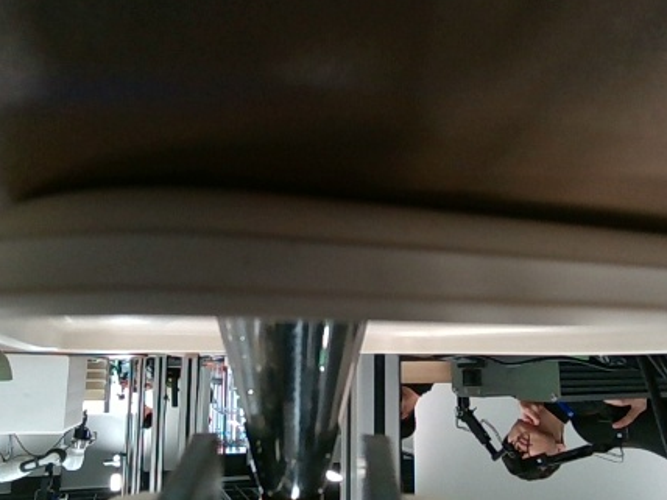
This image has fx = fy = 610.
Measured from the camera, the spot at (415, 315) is 6.3 centimetres away.
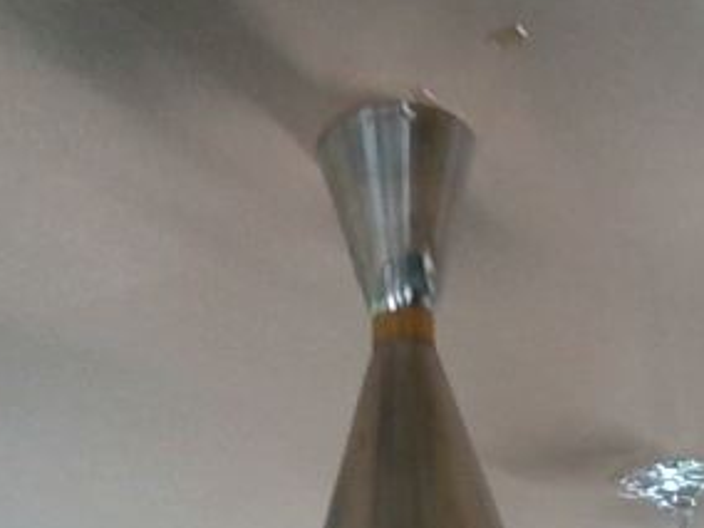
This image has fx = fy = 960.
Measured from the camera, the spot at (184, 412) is 41.9 centimetres away.
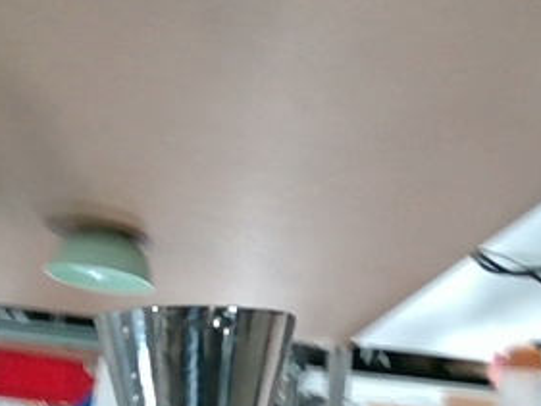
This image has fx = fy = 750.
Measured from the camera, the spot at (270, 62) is 50.3 centimetres away.
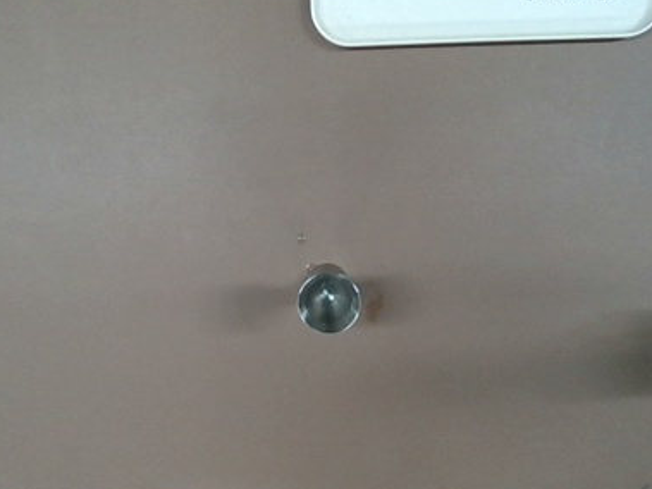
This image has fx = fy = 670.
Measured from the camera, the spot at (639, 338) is 63.7 centimetres away.
